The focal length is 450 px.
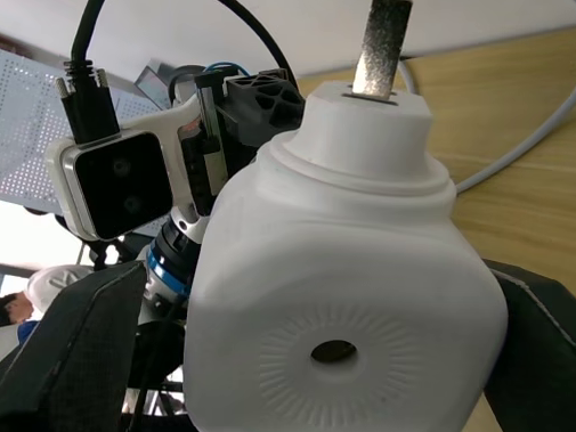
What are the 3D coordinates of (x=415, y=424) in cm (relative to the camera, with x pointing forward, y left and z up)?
(9.0, -2.6, -4.2)

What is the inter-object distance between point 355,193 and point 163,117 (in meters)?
0.16

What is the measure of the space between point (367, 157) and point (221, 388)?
0.167 ft

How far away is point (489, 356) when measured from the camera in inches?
3.22

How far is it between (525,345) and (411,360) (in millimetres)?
19

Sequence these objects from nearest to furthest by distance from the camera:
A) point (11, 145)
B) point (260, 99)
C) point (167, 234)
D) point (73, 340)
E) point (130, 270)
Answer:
1. point (73, 340)
2. point (130, 270)
3. point (260, 99)
4. point (167, 234)
5. point (11, 145)

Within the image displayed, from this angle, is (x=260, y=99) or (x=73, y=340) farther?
(x=260, y=99)

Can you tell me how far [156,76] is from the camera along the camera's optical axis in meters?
0.88

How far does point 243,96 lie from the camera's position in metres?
0.19

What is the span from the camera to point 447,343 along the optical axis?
0.08m

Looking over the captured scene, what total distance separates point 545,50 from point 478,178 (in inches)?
4.06

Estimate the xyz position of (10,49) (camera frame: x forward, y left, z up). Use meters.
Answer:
(1.045, 0.677, 0.408)

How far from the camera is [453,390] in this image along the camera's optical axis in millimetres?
85

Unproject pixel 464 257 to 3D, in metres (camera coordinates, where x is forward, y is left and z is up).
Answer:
(0.076, -0.029, -0.007)

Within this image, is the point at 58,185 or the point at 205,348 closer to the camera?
the point at 205,348

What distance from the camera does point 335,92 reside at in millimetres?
81

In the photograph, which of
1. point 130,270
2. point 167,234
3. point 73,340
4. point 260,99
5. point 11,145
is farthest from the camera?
point 11,145

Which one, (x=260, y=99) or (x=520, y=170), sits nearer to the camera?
(x=260, y=99)

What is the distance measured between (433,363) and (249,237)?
41 mm

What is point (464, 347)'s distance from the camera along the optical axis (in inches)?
3.14

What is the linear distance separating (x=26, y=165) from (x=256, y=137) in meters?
1.13

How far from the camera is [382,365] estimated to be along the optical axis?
0.08 metres

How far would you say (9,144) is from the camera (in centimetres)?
106.9
